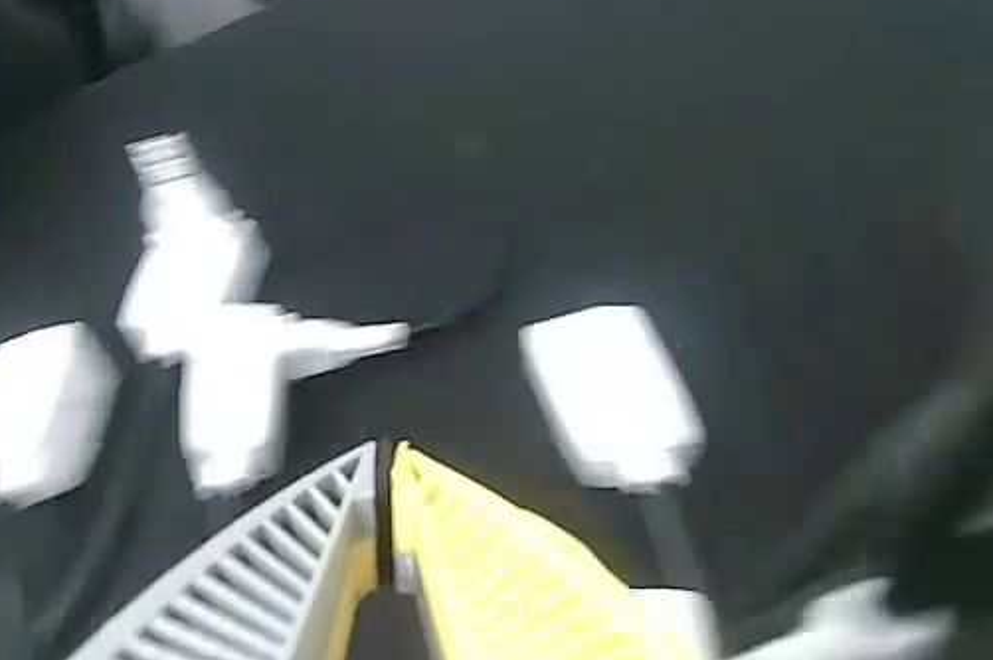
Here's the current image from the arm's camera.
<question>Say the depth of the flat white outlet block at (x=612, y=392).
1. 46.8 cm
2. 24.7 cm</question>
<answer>2.</answer>
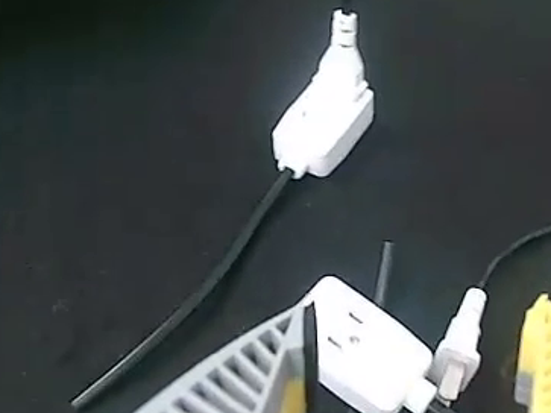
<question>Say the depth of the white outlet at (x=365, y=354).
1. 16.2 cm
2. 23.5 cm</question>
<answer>2.</answer>
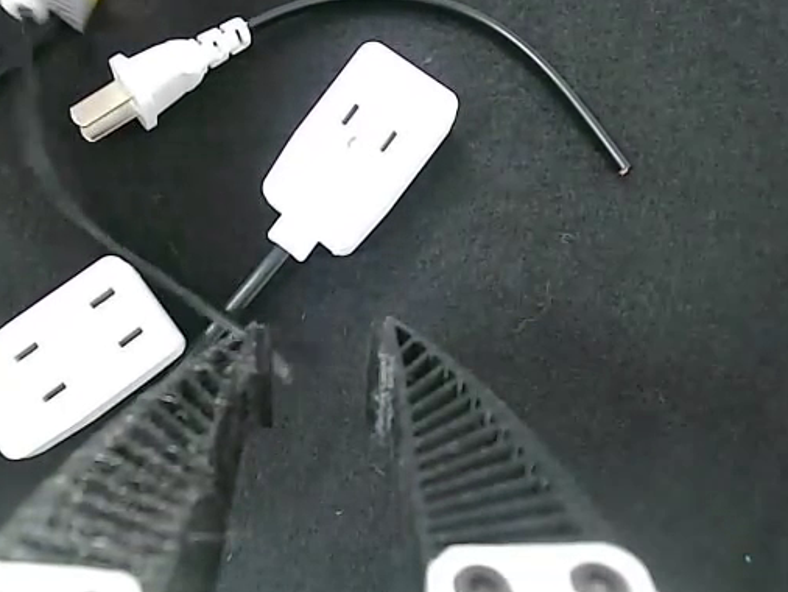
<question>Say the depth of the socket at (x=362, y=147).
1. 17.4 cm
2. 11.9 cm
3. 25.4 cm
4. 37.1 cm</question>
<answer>1.</answer>
